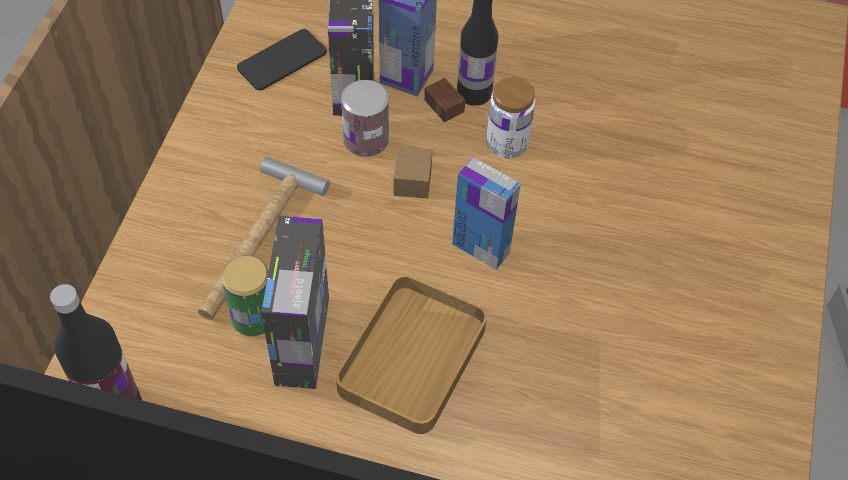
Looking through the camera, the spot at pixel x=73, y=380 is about 1.44 metres away.
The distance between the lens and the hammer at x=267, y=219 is 1.74 metres.
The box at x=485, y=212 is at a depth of 1.63 metres.
